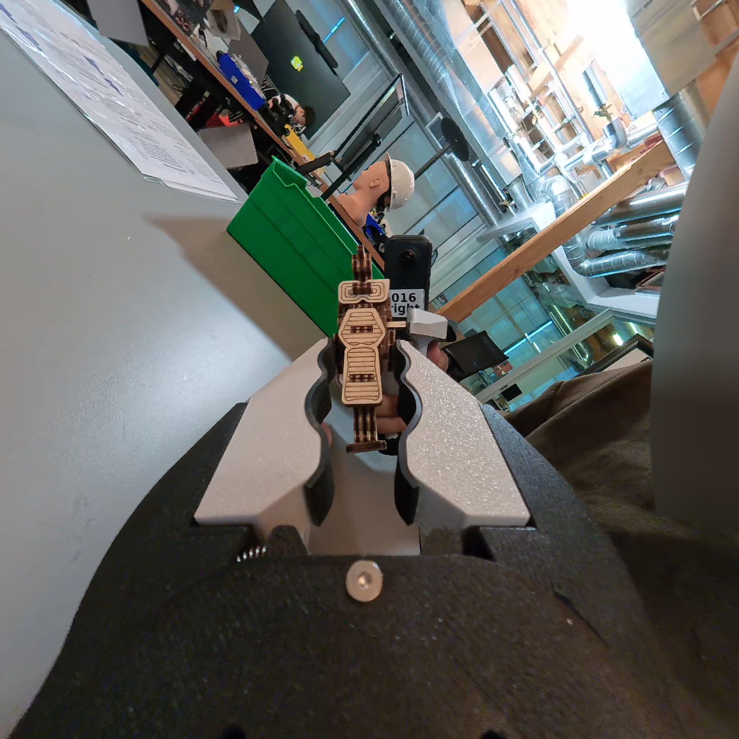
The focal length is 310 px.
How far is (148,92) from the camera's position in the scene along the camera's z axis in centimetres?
46.9

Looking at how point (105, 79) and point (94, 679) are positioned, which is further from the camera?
point (105, 79)

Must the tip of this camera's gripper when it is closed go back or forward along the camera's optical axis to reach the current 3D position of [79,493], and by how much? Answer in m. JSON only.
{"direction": "back", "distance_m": 0.039}

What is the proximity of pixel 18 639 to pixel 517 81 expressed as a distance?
16.421 feet

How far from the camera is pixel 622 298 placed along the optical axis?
136.85 inches

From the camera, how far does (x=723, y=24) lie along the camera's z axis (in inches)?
79.52

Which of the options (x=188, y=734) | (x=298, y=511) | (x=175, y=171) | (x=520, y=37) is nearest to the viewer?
(x=188, y=734)

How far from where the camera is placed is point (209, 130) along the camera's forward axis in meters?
2.638

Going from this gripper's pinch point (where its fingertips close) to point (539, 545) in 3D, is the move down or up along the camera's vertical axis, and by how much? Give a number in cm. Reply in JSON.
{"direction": "down", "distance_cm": 4.8}

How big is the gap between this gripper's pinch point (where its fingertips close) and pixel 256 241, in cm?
30.8

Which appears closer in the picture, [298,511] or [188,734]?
[188,734]

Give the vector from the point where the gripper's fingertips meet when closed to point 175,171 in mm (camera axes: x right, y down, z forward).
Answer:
(-227, -216, 210)

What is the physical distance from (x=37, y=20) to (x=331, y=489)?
0.567 metres

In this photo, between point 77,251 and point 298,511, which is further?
point 77,251

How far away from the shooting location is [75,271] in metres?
0.172

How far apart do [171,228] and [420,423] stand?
0.309m

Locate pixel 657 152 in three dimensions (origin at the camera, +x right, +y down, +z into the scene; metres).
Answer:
(2.115, -1.593, 2.273)

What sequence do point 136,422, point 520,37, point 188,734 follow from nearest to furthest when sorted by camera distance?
point 188,734, point 136,422, point 520,37

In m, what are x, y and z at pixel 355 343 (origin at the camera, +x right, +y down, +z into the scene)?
(-0.006, -0.010, 0.123)

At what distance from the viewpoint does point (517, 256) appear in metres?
2.597

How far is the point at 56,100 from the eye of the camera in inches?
10.19

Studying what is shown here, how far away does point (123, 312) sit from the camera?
181 millimetres

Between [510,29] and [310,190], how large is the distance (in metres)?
2.954

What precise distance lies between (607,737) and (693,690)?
8.10 inches

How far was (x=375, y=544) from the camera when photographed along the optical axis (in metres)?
0.237

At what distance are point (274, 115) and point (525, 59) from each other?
2.992 metres

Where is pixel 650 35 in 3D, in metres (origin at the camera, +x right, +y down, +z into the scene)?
(1.559, -1.849, 1.719)
